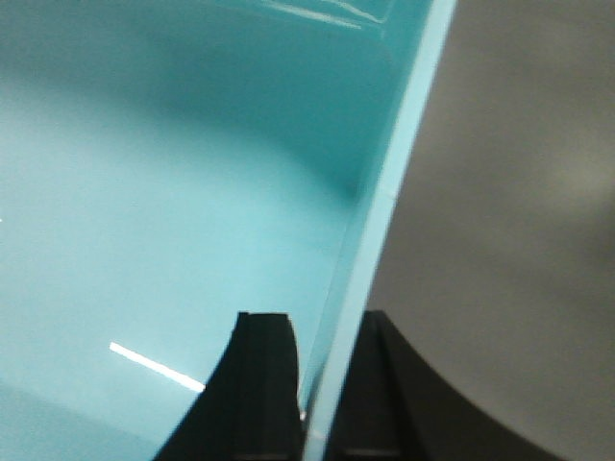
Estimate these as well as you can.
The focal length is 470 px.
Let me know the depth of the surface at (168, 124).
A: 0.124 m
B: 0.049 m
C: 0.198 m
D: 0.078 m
C

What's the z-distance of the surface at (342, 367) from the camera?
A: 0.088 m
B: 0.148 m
A

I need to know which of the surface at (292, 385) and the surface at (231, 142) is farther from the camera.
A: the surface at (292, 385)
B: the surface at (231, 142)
B

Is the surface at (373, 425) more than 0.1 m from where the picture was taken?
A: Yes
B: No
B

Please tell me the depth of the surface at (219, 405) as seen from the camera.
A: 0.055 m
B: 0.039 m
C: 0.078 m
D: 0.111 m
C

